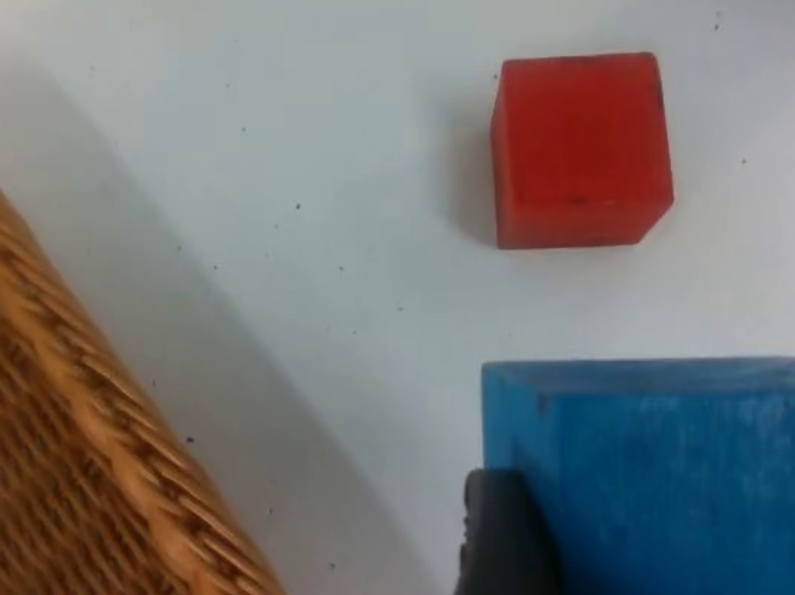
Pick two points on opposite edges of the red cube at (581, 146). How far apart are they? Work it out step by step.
Real span ≈ 6.6 cm
Opposite edges: (576, 56), (587, 247)
Span in the image = √((587 - 576)² + (247 - 56)²) = 191 px
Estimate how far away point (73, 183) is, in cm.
33.8
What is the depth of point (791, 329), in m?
0.308
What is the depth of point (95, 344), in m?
0.260
